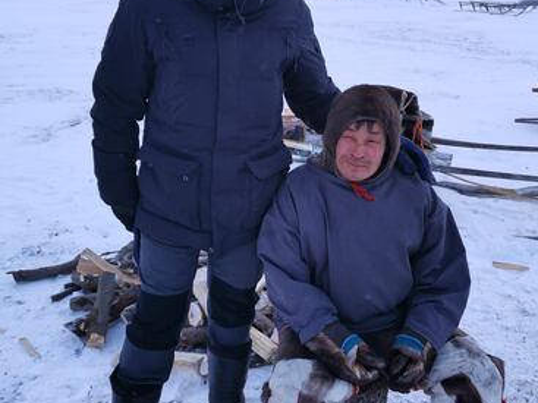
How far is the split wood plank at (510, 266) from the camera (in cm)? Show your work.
Opposite edges: (492, 264), (528, 269)
Physical size ≈ 28.2 cm
Size in the image = √((528 − 492)² + (269 − 264)²) = 36 px
Focal length ≈ 580 px
Depth = focal length × physical size / size in the image = 580 × 28.2 / 36 = 454.3 cm
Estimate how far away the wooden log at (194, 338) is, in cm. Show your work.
Opposite edges: (179, 338), (207, 338)
Physical size ≈ 15.9 cm
Size in the image = 207 − 179 = 28 px
Depth = focal length × physical size / size in the image = 580 × 15.9 / 28 = 329.4 cm
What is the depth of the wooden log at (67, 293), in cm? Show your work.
Opposite edges: (51, 301), (79, 285)
Physical size ≈ 21.0 cm
Size in the image = √((79 − 51)² + (301 − 285)²) = 32 px
Depth = focal length × physical size / size in the image = 580 × 21.0 / 32 = 380.6 cm
